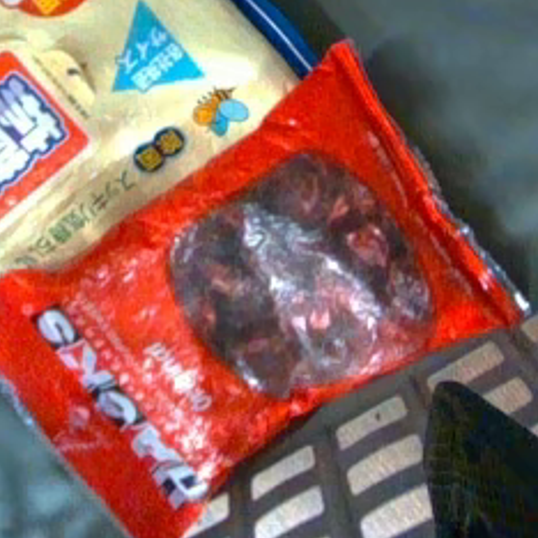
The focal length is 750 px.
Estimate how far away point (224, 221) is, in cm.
24.8
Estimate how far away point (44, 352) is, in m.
0.257
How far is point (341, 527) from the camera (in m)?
0.221
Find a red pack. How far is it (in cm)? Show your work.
Location: (295, 274)
Endpoints: (53, 442), (429, 182)
Apparent size = sqrt((429 - 53)^2 + (442 - 182)^2) = 457 px
Actual size ≈ 15.5 cm
Distance from the camera = focal length * actual size / apparent size = 750 * 15.5 / 457 = 25.4 cm
